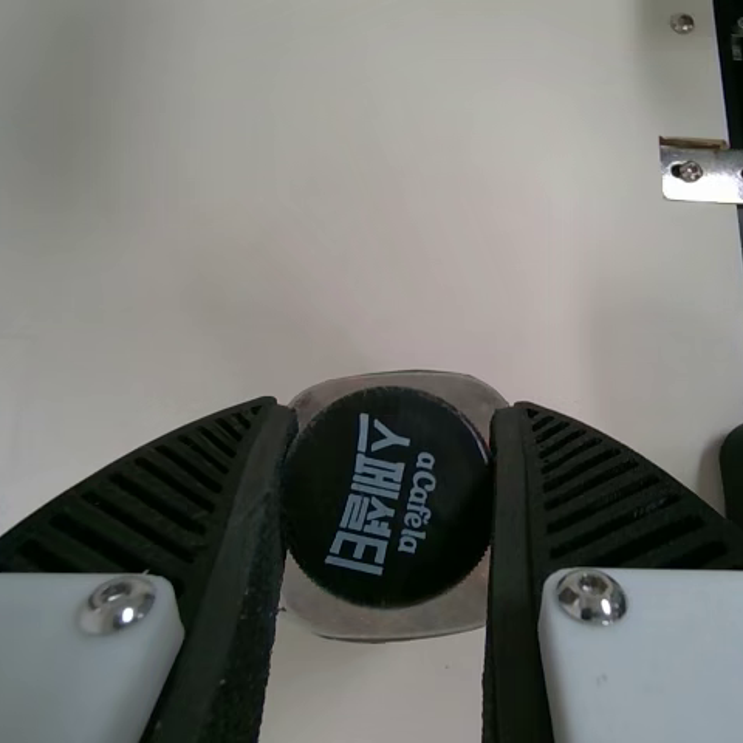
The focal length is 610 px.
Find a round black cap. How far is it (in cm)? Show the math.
Position in the image: (389, 496)
Edges: (387, 387), (387, 607)
Size in the image = 607 - 387 = 220 px
Physical size: about 3.8 cm
Distance = focal length * physical size / size in the image = 610 * 3.8 / 220 = 10.5 cm
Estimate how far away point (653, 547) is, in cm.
8.3
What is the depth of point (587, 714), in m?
0.056
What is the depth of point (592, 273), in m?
0.304
